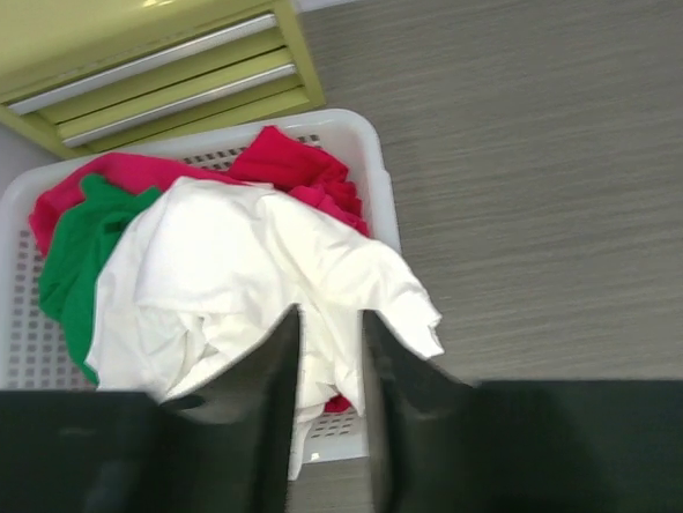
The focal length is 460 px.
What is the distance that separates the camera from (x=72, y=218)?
14.75 inches

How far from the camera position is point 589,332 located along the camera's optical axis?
1.291ft

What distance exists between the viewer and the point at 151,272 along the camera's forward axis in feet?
0.966

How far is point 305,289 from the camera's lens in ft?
1.064

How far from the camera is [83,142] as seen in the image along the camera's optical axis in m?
0.453

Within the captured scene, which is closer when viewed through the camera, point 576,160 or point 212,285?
point 212,285

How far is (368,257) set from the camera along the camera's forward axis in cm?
31.7

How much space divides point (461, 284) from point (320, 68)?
11.21 inches

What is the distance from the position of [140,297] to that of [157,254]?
3.0 centimetres

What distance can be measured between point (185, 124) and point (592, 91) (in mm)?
415

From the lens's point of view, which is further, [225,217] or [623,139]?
[623,139]

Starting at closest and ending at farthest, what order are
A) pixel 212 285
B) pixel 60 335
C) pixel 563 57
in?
pixel 212 285, pixel 60 335, pixel 563 57

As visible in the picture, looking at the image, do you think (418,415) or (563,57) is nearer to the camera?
(418,415)

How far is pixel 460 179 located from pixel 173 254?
0.282 metres

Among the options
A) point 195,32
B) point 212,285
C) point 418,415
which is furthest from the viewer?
point 195,32

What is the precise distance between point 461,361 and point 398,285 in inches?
5.48

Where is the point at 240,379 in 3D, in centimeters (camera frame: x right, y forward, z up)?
(-1.9, 8.8, -2.4)

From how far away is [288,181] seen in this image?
15.37 inches

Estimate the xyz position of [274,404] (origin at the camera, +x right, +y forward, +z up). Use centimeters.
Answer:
(-1.5, 10.1, -3.3)

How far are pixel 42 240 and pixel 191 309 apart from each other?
223mm

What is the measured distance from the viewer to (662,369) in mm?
377

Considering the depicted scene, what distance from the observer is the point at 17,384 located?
15.14 inches

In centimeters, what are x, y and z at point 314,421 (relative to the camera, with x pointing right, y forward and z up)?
(-2.1, 35.2, -12.9)
